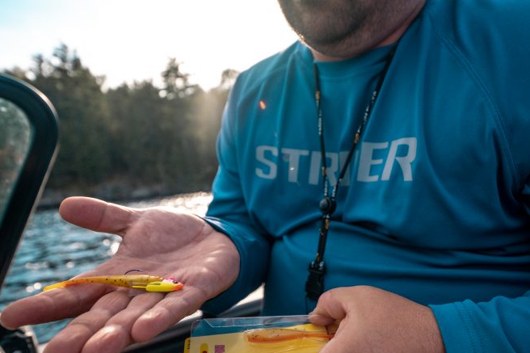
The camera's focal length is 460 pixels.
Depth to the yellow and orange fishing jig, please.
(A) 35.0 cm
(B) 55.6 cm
(A) 35.0 cm
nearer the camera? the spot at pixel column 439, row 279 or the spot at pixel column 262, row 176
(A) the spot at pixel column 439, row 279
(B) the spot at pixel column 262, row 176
(A) the spot at pixel column 439, row 279
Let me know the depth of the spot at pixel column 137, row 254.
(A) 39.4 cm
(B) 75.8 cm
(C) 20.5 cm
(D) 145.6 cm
(A) 39.4 cm
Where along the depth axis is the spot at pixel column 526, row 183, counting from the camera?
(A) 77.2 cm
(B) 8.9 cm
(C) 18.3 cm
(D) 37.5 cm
(D) 37.5 cm
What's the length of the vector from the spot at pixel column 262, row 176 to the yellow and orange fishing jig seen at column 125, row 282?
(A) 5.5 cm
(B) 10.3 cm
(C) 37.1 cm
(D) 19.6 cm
(D) 19.6 cm
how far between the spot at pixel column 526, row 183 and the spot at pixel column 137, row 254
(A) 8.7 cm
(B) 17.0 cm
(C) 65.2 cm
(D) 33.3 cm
(D) 33.3 cm
